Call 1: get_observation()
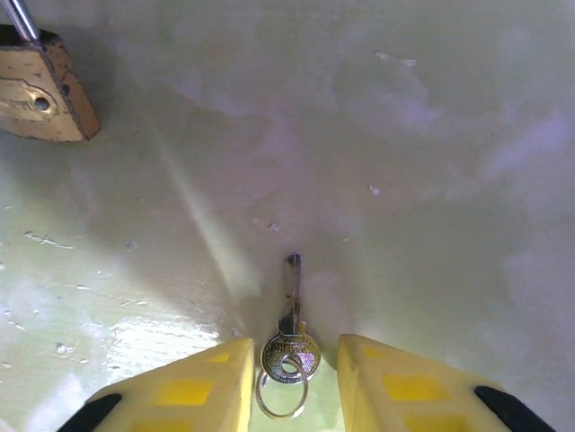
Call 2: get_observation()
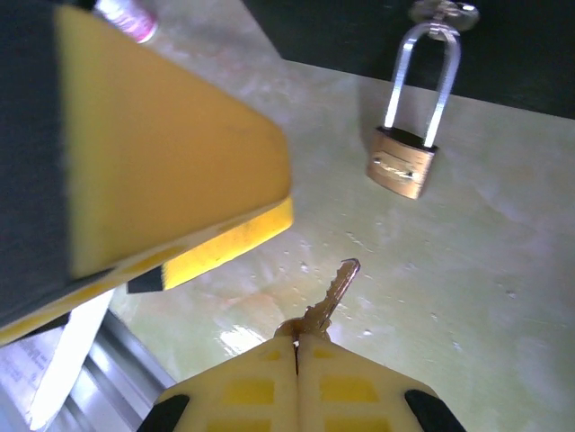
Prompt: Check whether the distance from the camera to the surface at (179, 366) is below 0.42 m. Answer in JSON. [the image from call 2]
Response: {"result": true}

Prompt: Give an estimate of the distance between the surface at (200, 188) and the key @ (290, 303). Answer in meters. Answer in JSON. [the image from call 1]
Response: {"result_m": 0.041}

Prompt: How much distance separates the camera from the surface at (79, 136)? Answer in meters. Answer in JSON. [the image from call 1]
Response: {"result_m": 0.094}

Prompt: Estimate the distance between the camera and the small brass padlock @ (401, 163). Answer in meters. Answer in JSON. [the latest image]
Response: {"result_m": 0.160}

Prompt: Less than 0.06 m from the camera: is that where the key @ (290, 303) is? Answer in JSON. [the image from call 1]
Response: {"result": false}

